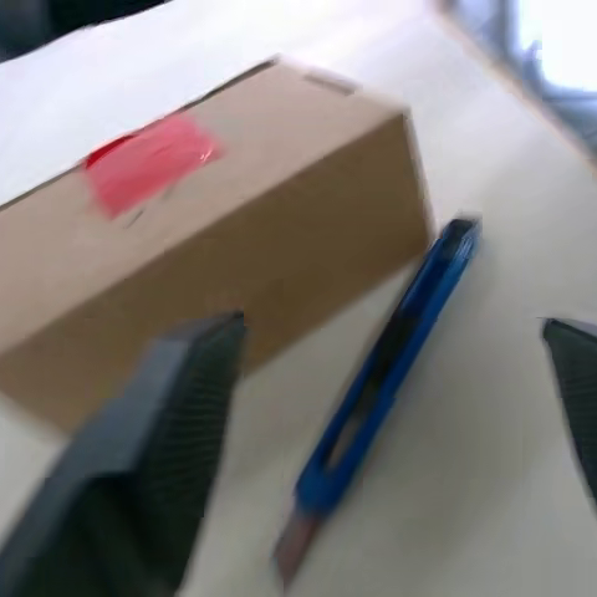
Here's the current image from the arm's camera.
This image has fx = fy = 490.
What is the maximum extent of the blue cutter at (408, 317)? Answer in millimetres. Answer: 141mm.
Could you estimate how far the box at (270, 199) is from the camera? Answer in millimetres. Answer: 141mm.
Grasp planning: width of the blue cutter at (408, 317)? Answer in millimetres. Answer: 15mm.
How far is the box at (270, 199) away from the blue cutter at (408, 317)? Answer in millimetres. Answer: 63mm.
